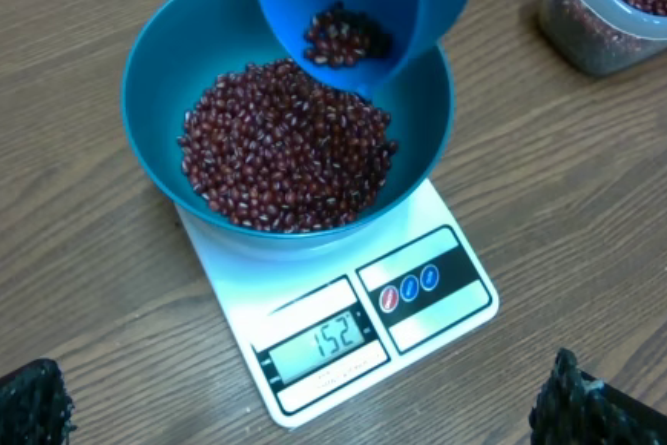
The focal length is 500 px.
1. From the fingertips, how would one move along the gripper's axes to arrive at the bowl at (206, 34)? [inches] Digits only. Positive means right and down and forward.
[-2, -1, +9]
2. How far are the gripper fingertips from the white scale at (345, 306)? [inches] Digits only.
8
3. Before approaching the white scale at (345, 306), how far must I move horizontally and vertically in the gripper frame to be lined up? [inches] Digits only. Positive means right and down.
[+1, +4]
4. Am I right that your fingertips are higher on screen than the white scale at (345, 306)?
no
